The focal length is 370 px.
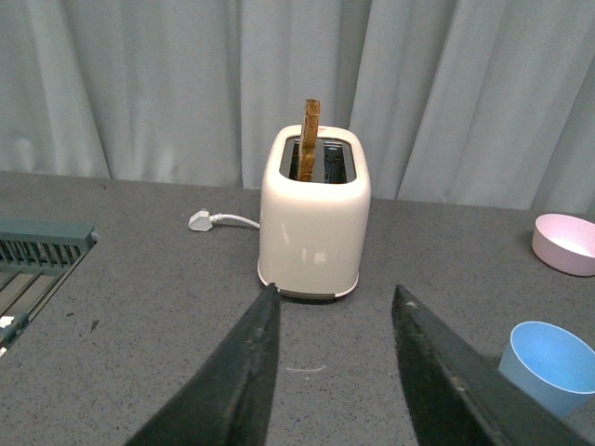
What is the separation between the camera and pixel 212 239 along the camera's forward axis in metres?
0.59

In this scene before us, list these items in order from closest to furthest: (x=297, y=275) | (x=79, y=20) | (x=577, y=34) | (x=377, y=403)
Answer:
1. (x=377, y=403)
2. (x=297, y=275)
3. (x=577, y=34)
4. (x=79, y=20)

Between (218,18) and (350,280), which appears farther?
(218,18)

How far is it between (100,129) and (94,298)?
379 mm

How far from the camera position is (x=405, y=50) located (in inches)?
23.06

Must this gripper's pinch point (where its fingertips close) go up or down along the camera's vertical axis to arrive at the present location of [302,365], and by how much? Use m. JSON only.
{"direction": "down", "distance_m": 0.131}

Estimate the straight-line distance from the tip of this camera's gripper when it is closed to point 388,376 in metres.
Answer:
0.34

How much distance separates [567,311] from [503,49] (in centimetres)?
40.0

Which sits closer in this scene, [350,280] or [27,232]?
[350,280]

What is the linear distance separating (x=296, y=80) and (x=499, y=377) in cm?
61.6

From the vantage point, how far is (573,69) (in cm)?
57.5

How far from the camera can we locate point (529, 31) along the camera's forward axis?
55.3 cm

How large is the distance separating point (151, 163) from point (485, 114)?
0.63m

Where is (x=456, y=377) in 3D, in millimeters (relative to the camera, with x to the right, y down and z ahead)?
(29, 27, 67)

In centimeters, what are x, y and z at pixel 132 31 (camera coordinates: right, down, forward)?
(-26.9, -32.3, 60.2)

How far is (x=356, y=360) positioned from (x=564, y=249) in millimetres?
373

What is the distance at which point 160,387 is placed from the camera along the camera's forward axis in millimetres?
372

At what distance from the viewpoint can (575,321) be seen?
18.93 inches

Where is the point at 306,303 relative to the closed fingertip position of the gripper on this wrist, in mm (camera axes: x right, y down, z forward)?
(2, 79, 380)

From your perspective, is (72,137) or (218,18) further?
(72,137)

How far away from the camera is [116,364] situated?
0.39 m

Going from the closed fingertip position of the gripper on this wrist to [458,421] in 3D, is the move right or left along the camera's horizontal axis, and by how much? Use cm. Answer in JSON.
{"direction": "right", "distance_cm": 1.9}

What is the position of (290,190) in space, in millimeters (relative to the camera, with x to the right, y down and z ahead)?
(-7, -42, 403)

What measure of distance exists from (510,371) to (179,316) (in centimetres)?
36.1

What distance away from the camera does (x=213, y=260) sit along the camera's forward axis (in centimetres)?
54.5

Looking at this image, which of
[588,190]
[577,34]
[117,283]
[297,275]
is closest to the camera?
[297,275]

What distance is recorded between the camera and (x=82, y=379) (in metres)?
0.38
